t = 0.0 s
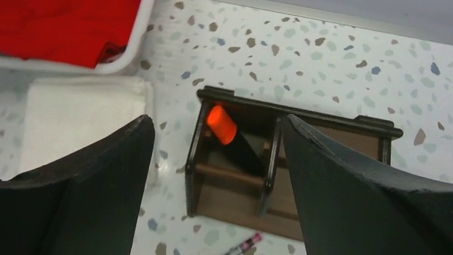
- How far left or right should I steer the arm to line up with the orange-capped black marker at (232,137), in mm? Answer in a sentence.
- It's 15mm right.
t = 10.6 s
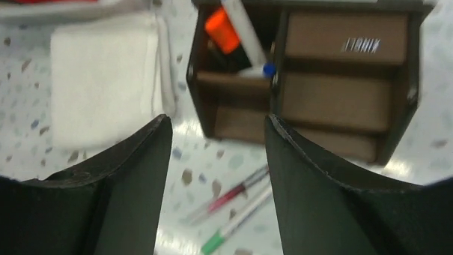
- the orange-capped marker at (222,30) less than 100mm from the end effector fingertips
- no
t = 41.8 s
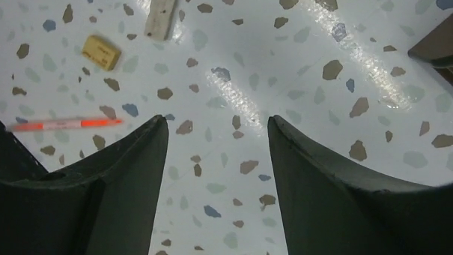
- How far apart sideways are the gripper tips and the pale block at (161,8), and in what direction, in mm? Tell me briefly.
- Maybe 50mm left.
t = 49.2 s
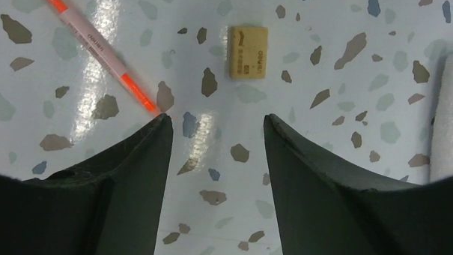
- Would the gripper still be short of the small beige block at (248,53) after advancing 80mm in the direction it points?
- no
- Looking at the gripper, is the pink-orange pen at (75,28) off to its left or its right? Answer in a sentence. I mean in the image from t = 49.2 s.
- For the pink-orange pen at (75,28), it's left.
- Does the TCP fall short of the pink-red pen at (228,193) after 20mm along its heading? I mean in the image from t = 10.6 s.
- yes
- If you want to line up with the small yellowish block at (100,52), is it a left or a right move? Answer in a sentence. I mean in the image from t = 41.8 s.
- That's left.
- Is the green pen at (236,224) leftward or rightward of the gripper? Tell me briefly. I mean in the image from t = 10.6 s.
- Right for the green pen at (236,224).
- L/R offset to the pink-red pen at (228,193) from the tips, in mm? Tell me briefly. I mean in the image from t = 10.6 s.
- Just about 13mm right.
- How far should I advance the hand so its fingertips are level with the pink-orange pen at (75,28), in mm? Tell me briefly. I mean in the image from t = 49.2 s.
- Around 52mm to go.
